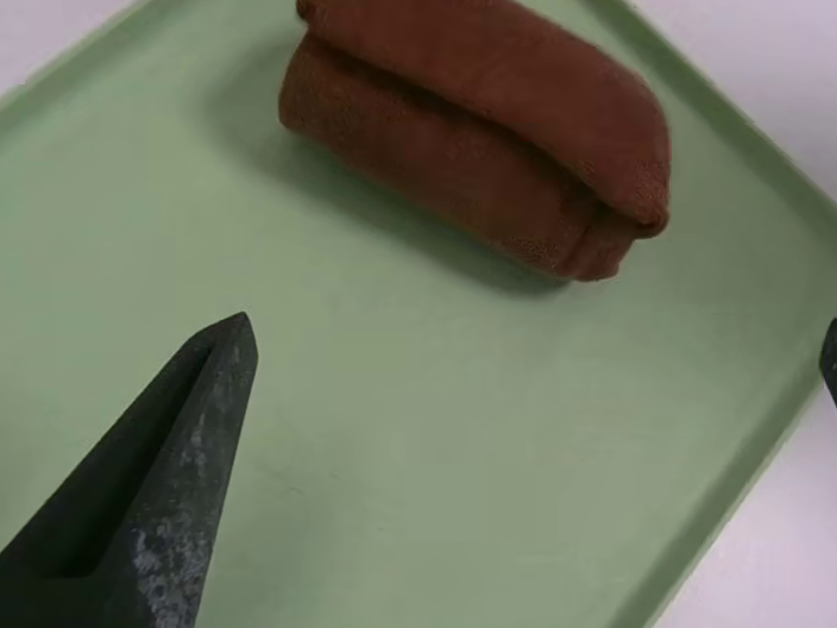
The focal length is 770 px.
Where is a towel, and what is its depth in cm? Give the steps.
Position in the image: (483, 100)
Edge pixels: (296, 5), (667, 213)
Apparent span = sqrt((667 - 296)**2 + (213 - 5)**2) = 425 px
Real span ~ 12.1 cm
Depth = focal length * real span / apparent span = 770 * 12.1 / 425 = 21.9 cm
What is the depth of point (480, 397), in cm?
26.7
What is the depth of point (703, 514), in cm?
27.7
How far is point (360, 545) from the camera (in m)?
0.247
